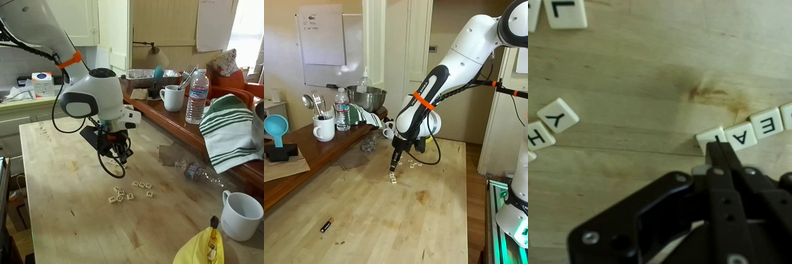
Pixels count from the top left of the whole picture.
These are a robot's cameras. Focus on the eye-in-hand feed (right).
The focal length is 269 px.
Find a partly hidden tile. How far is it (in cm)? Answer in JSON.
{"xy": [708, 136], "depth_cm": 18.3}
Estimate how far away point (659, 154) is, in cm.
19.3
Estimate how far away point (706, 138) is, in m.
0.184
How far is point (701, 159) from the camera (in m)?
0.197
